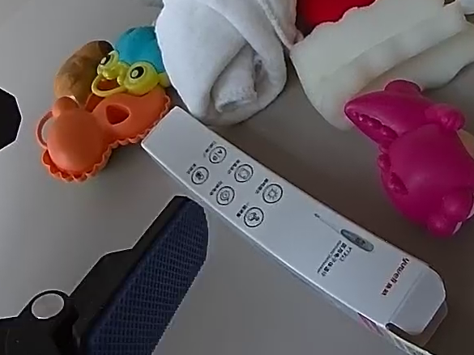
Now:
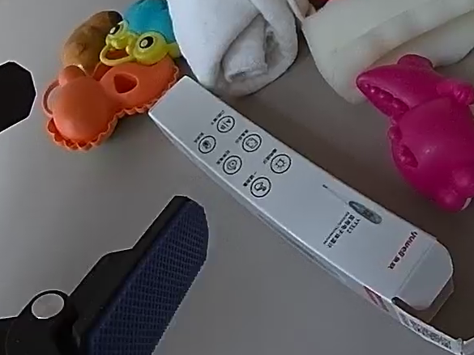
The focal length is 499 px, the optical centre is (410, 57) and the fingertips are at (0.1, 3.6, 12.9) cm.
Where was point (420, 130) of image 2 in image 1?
[409, 157]
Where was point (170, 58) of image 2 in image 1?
[161, 88]
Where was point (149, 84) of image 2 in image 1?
[141, 115]
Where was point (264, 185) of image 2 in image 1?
[257, 215]
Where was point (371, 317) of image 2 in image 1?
[366, 342]
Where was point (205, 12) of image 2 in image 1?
[193, 43]
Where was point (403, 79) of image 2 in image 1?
[392, 106]
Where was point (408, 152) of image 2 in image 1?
[398, 180]
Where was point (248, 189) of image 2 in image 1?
[241, 219]
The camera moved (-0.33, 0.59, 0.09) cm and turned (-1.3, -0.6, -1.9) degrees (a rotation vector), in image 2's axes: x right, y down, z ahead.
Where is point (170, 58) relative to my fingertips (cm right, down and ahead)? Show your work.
Same point in image 1: (161, 88)
Lens distortion: too large to triangulate
Estimated depth ~ 24.0 cm
Right of the camera ~ -12.6 cm
Down from the camera ~ 0.0 cm
From the fingertips = (right, down, depth) - fingertips = (-12.6, 0.0, 24.0) - (0.1, 3.6, 12.9) = (-12.7, -3.6, 11.1) cm
Between the fingers? no
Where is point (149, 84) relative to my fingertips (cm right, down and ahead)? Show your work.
Same point in image 1: (141, 115)
Lens distortion: too large to triangulate
Estimated depth ~ 22.6 cm
Right of the camera ~ -13.1 cm
Down from the camera ~ 1.3 cm
From the fingertips = (right, down, depth) - fingertips = (-13.1, 1.3, 22.6) - (0.1, 3.6, 12.9) = (-13.2, -2.3, 9.7) cm
Between the fingers? no
